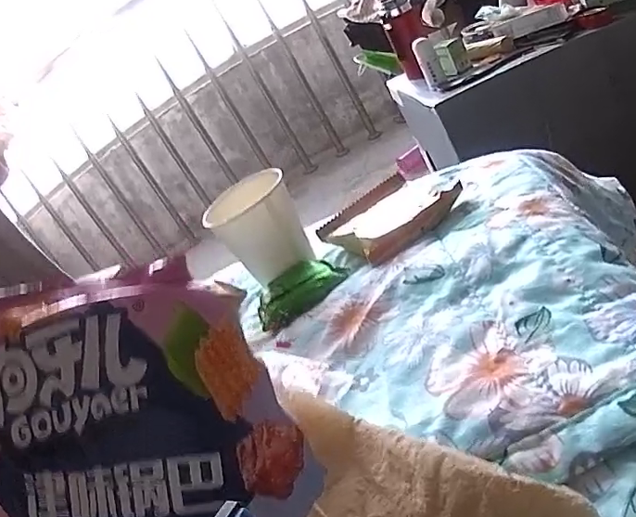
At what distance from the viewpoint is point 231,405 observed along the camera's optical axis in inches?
7.54

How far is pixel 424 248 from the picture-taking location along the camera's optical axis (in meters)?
0.40

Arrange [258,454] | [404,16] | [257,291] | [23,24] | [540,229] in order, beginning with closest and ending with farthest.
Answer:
[258,454], [540,229], [257,291], [404,16], [23,24]

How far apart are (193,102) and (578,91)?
1667mm

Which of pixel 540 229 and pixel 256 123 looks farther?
pixel 256 123

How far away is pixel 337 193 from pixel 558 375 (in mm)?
1822

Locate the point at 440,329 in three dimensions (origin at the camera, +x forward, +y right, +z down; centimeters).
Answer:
(31.5, 6.9, 4.0)

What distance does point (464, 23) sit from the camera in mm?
1314

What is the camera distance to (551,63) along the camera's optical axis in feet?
3.21

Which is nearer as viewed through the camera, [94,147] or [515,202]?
[515,202]

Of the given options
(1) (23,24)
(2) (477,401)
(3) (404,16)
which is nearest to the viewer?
(2) (477,401)

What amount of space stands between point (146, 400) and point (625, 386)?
0.20 metres

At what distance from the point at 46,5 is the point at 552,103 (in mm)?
2123

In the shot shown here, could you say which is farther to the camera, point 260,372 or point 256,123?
point 256,123

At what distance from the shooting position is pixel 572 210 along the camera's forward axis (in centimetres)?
37.6

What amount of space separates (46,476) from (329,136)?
7.563 ft

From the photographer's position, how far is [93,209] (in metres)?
2.43

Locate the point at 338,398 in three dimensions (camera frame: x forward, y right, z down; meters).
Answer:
(0.322, 0.011, 0.080)

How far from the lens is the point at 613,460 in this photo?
0.20 meters

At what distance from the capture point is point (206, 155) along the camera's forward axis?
2387 mm

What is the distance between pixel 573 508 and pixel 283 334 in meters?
0.26

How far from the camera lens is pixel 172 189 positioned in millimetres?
2432

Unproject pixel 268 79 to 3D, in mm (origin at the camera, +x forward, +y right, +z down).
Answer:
(2279, -229, -735)
